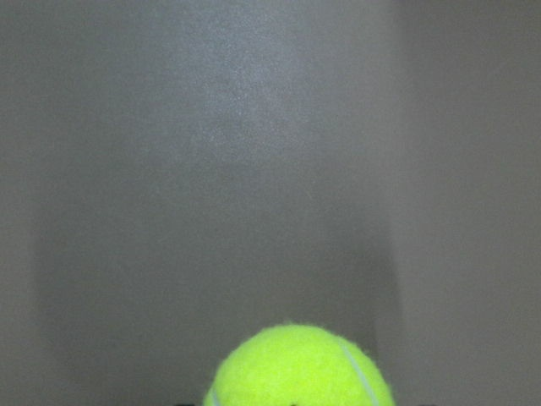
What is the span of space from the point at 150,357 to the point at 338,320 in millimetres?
85

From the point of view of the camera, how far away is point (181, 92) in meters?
0.189

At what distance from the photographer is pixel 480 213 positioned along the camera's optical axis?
19.9 centimetres

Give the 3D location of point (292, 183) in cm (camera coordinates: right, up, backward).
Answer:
(1.1, 0.9, -18.9)

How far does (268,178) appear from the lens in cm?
18.7

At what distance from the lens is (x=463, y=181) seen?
20.0 centimetres

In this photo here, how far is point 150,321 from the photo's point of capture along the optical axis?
17.1 centimetres

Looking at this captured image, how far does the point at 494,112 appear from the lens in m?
0.209

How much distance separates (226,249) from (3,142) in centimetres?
11.1

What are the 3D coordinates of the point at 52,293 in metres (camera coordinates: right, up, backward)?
(-0.094, -0.039, -0.168)

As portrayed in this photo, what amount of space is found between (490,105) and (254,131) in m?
0.129

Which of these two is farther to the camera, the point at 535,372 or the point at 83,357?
the point at 535,372

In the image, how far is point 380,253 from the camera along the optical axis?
0.189 m

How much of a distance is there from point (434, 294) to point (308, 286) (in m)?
0.063

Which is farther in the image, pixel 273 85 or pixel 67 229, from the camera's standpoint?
pixel 273 85

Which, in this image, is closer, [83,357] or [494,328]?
[83,357]

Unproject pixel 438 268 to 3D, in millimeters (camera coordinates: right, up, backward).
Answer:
(82, -33, -191)

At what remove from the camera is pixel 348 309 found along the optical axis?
0.182 m

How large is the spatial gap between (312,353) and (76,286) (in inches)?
4.24

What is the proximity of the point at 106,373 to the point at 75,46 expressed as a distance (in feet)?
0.493

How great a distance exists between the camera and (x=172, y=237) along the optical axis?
178 millimetres
